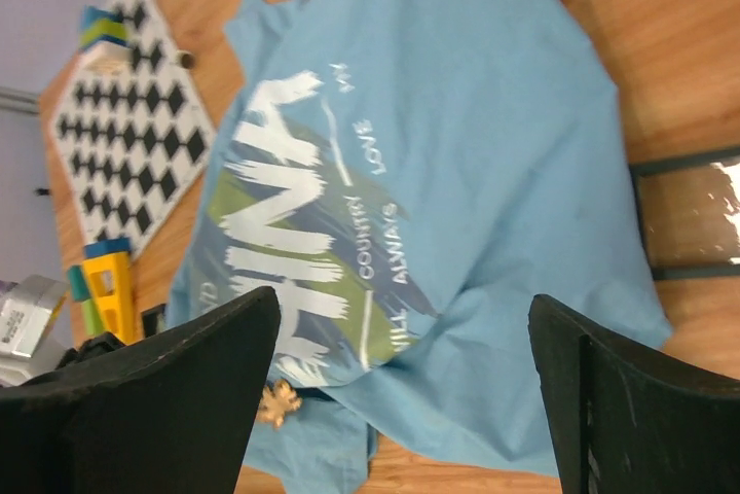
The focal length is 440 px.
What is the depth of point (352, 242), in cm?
37.8
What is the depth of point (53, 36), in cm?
66.4
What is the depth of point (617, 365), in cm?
8.3
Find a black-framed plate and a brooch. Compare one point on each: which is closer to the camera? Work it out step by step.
Black-framed plate: pixel (707, 212), depth ~ 24.3 cm
Brooch: pixel (279, 400), depth ~ 35.7 cm
Depths: 24.3 < 35.7
Closer to the camera: black-framed plate
